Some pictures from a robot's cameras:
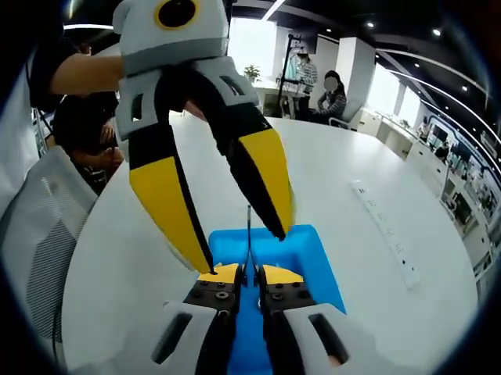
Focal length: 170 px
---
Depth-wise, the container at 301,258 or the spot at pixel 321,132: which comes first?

the container at 301,258

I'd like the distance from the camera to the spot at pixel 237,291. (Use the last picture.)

approximately 7.9 cm

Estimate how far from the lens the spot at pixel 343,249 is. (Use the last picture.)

approximately 21.9 cm

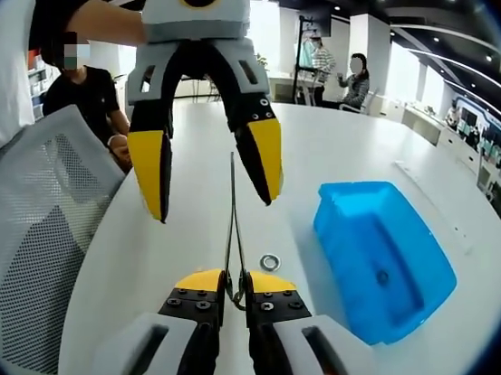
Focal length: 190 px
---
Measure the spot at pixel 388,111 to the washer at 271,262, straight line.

approximately 345.2 cm

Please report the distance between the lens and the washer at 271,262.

approximately 17.5 cm

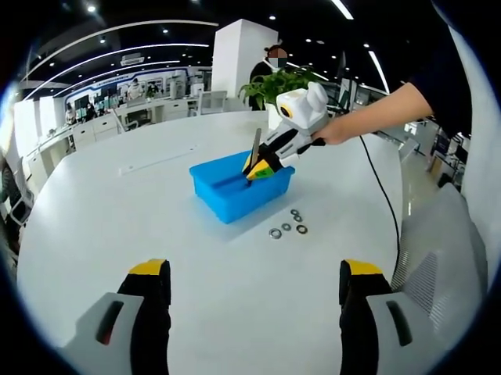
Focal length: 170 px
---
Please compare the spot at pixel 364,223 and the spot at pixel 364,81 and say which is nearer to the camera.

the spot at pixel 364,223

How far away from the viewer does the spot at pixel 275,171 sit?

approximately 28.3 cm

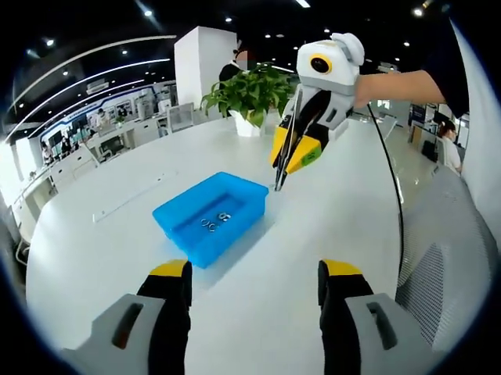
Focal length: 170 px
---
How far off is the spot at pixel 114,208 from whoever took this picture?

approximately 31.2 cm

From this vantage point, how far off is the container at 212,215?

approximately 29.7 cm

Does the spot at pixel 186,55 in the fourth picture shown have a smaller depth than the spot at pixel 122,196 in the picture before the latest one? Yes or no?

no

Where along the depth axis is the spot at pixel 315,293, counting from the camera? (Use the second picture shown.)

approximately 14.8 cm

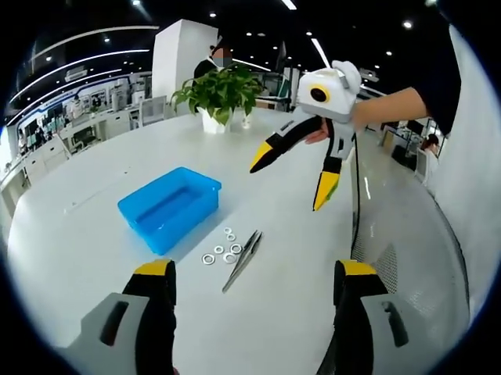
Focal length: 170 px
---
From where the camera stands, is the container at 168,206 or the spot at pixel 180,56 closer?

the container at 168,206

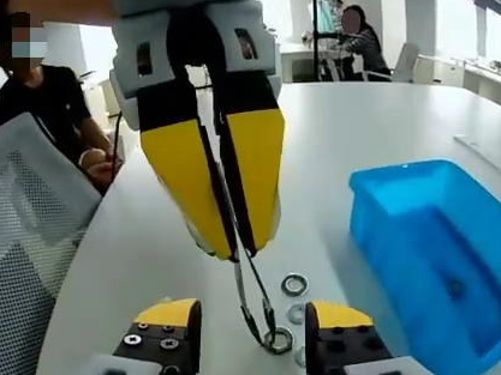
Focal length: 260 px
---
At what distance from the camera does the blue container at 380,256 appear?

approximately 15.5 cm

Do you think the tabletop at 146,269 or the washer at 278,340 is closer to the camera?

the washer

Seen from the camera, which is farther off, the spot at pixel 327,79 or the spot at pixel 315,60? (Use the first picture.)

the spot at pixel 315,60

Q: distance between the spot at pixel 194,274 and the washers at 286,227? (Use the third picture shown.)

approximately 15.5 cm

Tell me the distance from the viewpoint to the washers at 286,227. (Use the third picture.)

approximately 25.4 cm

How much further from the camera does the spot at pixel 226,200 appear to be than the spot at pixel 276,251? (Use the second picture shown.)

approximately 5.7 cm

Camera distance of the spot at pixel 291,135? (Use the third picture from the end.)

approximately 18.1 cm

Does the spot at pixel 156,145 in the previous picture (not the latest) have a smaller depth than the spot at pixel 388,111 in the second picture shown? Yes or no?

yes

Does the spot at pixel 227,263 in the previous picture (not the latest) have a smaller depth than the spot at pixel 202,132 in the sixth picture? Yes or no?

no

